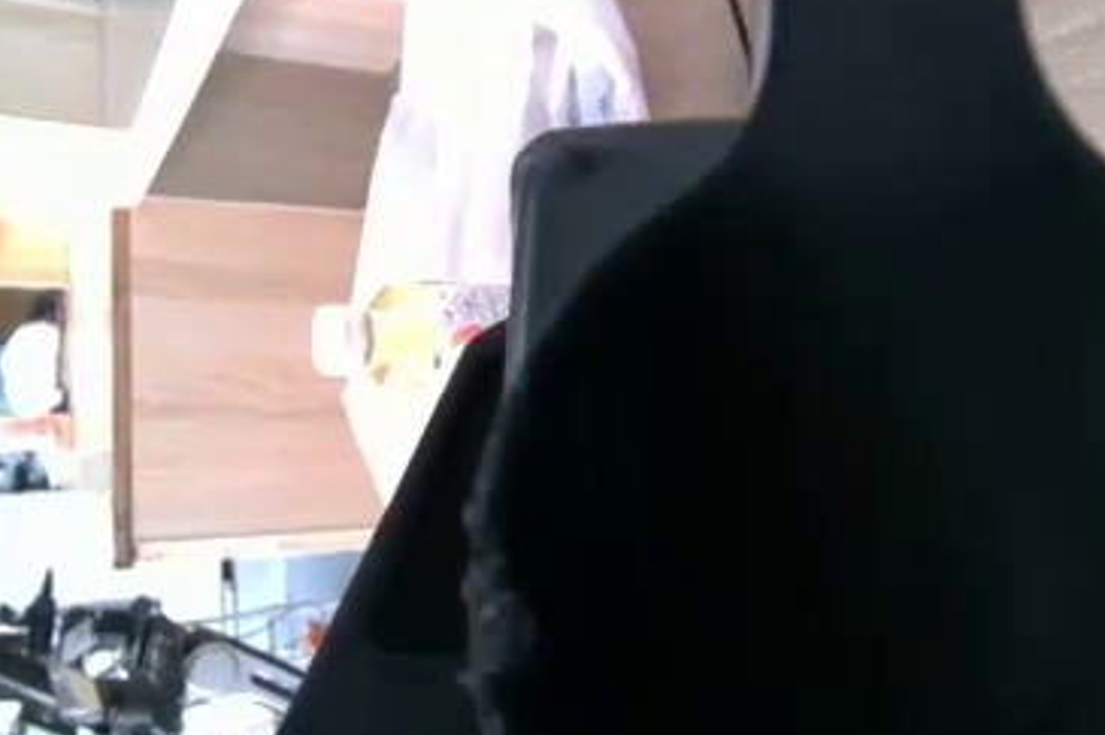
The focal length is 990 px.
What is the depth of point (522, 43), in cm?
65.7
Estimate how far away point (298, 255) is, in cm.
98.7
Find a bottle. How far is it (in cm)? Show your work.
Location: (392, 343)
Opposite edges: (410, 285), (410, 388)
Size in the image = 388 − 285 = 103 px
Actual size ≈ 6.2 cm
Distance from the camera = focal length × actual size ÷ size in the image = 990 × 6.2 ÷ 103 = 59.6 cm
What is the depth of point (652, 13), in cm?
60.8
